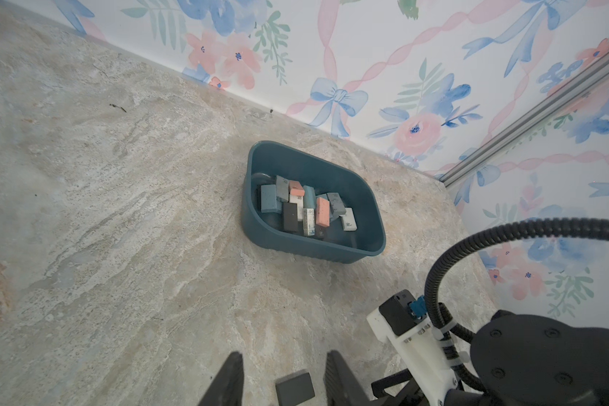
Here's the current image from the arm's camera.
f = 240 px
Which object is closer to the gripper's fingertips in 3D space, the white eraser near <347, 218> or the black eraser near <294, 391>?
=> black eraser
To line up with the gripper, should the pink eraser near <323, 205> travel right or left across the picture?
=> left
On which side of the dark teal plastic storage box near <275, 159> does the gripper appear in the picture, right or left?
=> right
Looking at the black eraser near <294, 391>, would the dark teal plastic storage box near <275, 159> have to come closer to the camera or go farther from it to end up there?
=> closer
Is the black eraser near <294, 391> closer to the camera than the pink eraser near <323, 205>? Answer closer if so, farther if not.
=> closer
